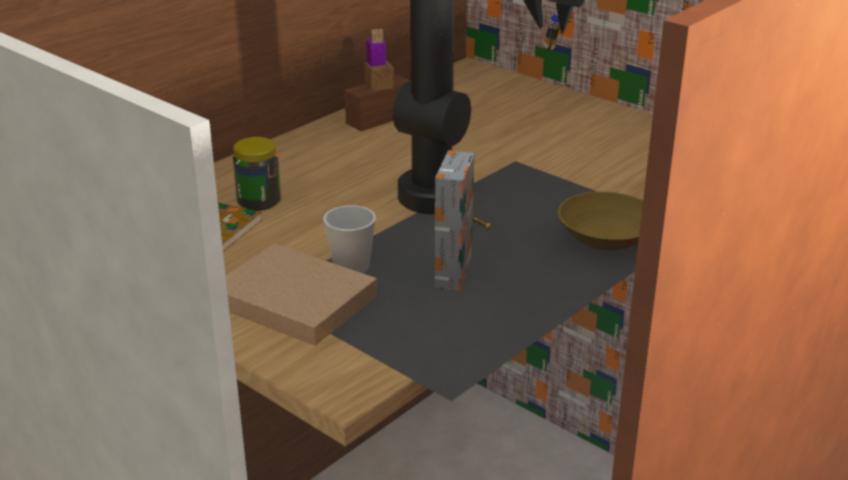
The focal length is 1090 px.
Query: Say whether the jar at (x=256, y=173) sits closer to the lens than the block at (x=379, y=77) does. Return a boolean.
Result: true
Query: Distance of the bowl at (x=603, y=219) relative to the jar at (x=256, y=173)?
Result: 0.54 metres
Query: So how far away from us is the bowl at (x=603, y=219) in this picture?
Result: 1.67 metres
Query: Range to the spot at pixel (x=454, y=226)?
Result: 1.46 metres
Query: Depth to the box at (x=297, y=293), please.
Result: 1.45 metres
